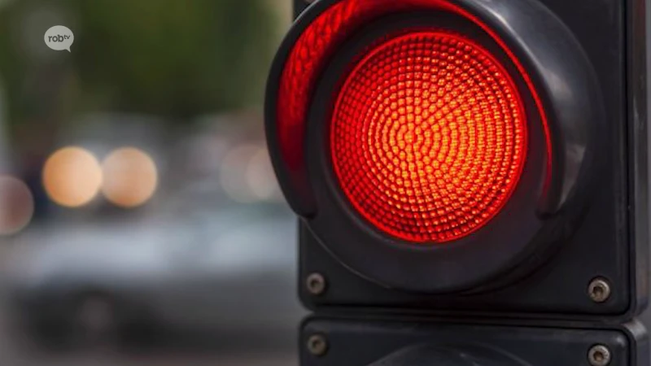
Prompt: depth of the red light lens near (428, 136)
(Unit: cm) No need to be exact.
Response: 123 centimetres

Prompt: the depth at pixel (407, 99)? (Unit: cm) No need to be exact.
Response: 124 centimetres

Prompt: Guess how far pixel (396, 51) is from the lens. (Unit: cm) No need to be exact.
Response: 124 centimetres

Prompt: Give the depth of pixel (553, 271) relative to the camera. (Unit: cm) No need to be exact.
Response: 124 centimetres

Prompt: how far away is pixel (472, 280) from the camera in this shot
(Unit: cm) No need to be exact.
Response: 123 centimetres

